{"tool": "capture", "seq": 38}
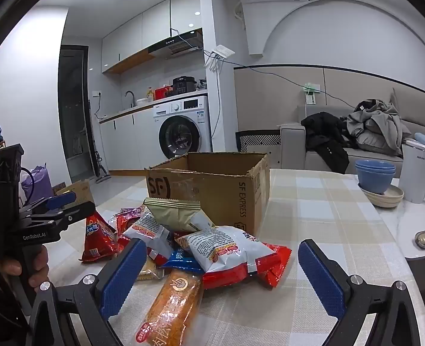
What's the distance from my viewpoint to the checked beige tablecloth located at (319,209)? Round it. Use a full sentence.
Looking through the camera, the checked beige tablecloth located at (319,209) is about 0.3m away.

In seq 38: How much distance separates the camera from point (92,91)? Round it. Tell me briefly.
The z-distance from the camera to point (92,91) is 2.3m.

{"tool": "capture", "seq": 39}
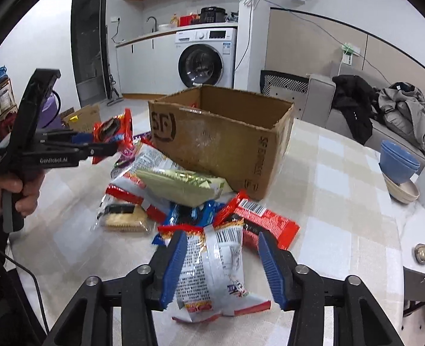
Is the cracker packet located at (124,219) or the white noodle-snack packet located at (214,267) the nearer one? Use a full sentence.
Of the cracker packet located at (124,219) and the white noodle-snack packet located at (214,267), the lower depth value goes to the white noodle-snack packet.

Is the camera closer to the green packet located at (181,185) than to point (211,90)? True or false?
true

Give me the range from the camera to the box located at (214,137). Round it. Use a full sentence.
As far as I can tell, the box located at (214,137) is 0.2m from the camera.

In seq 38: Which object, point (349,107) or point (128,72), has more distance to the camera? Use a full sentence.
Of point (349,107) and point (128,72), the more remote from the camera is point (128,72).

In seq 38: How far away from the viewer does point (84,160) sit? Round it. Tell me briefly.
The image puts point (84,160) at a depth of 3.0m.

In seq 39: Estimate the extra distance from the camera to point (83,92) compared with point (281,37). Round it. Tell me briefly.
Relative to point (281,37), point (83,92) is further back by 1.1m.

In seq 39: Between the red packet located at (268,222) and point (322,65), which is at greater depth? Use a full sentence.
As for the red packet located at (268,222) and point (322,65), the farther away is point (322,65).

